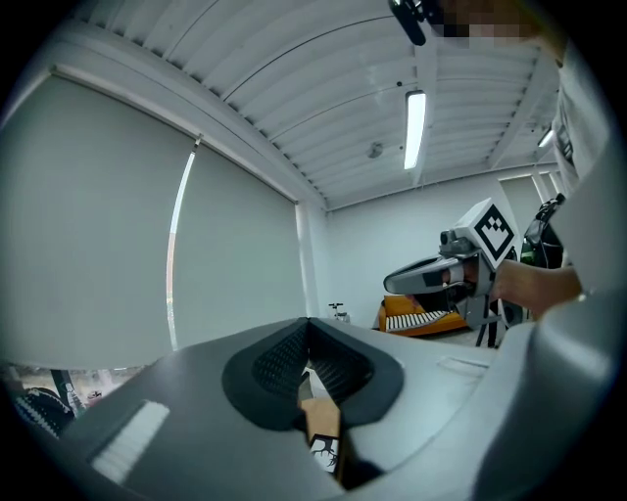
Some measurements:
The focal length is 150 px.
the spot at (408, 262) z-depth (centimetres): 258.0
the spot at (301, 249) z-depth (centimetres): 239.1
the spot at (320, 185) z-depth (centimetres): 269.2
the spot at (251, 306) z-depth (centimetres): 129.7
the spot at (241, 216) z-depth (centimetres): 142.1
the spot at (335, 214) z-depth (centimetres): 338.2
